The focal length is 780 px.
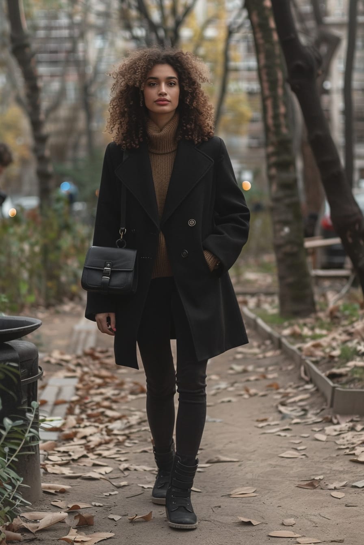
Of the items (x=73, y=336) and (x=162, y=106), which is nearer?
(x=162, y=106)

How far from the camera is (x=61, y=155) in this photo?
4400 centimetres

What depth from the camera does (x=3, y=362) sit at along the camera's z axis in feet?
11.4

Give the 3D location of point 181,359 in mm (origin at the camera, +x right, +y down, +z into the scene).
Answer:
(-3, 402, 3641)

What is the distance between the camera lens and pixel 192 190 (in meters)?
3.61

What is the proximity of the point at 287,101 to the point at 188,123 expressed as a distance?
17.7 feet

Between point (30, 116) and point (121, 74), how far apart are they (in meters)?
8.86

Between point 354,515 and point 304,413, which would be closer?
point 354,515

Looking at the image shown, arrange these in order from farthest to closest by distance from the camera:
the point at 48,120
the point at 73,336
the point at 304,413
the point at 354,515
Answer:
the point at 48,120 → the point at 73,336 → the point at 304,413 → the point at 354,515

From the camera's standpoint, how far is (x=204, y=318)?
11.8 ft

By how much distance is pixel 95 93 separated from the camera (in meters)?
36.9

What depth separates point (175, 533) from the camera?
11.6 feet

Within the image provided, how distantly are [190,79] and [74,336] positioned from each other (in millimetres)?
5717

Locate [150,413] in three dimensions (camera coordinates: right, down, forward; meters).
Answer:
(-0.16, 0.71, 3.96)

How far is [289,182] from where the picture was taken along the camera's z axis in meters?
8.63

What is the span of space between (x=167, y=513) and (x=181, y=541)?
0.83ft

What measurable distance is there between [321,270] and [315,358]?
22.5 ft

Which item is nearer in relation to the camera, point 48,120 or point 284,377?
point 284,377

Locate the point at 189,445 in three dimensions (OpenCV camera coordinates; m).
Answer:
(0.03, 0.81, 3.65)

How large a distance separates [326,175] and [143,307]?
3.46 m

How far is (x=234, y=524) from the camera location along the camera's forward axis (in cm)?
362

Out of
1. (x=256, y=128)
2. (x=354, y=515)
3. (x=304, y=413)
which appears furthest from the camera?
(x=256, y=128)

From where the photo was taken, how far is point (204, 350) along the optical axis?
11.8 feet
